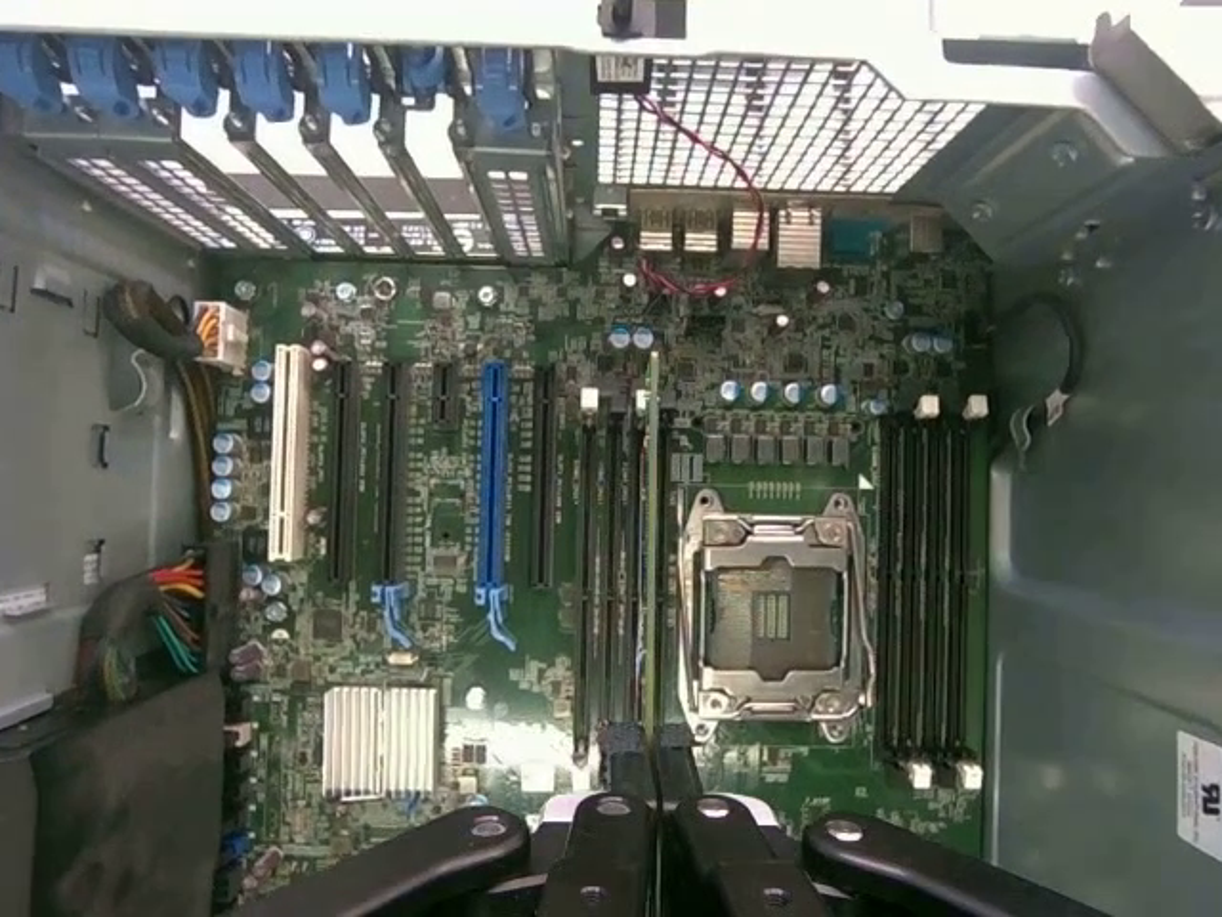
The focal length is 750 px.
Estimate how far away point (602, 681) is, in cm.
30.8
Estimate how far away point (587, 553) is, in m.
0.31
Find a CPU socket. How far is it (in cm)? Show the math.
Location: (774, 639)
Edges: (776, 516), (776, 719)
Size in the image = 719 - 516 = 203 px
Actual size: about 8.3 cm
Depth = focal length * actual size / size in the image = 750 * 8.3 / 203 = 30.7 cm
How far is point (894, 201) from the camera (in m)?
0.29
